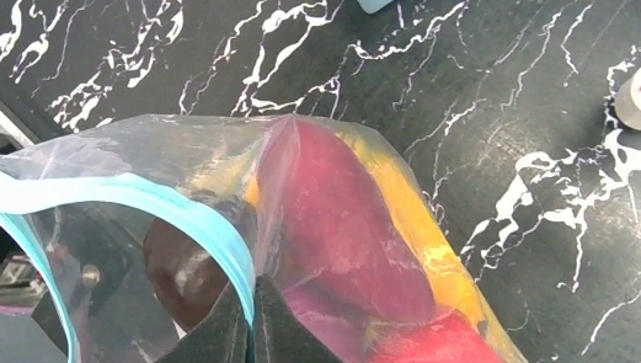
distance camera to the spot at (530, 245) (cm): 36.0
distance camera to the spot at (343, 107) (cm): 40.2
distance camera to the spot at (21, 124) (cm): 48.8
